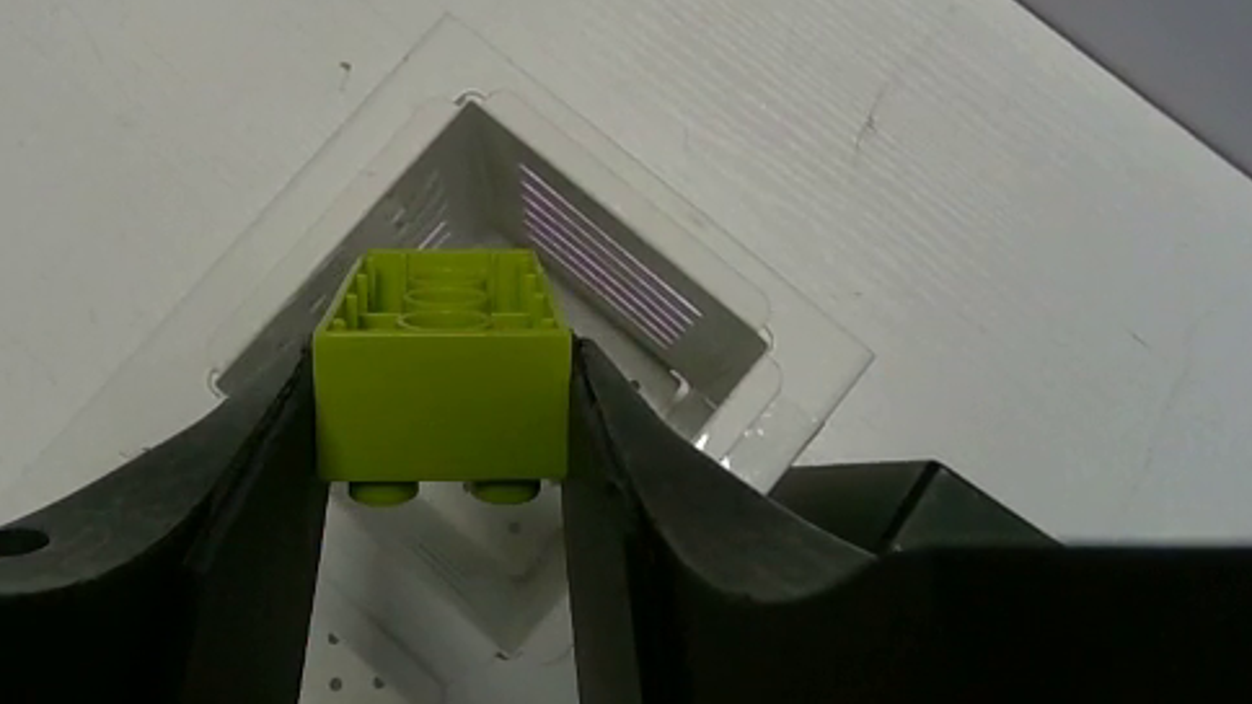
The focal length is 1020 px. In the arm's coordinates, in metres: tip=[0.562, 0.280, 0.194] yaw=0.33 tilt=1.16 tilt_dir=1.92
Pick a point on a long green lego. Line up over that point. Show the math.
Long green lego: at (443, 348)
Where the gripper would land: (449, 360)
Error right in the picture ≈ 0.000 m
Error up in the picture ≈ -0.002 m
Picture right, in the arm's axes = (cos(yaw), sin(yaw)) = (cos(0.33), sin(0.33)) = (0.946, 0.324)
Picture up, in the arm's axes = (-sin(yaw), cos(yaw)) = (-0.324, 0.946)
Move = error right × picture right + error up × picture up = 0.000 × (0.946, 0.324) + (-0.002) × (-0.324, 0.946) = (0.001, -0.002) m
Target = tip + move = (0.562, 0.280) + (0.001, -0.002) = (0.563, 0.278) m
Length of the move = √(0.001² + (-0.002)²) = 0.002 m
Lined up before moving (within 0.02 m)? 0.002 < 0.02, so yes
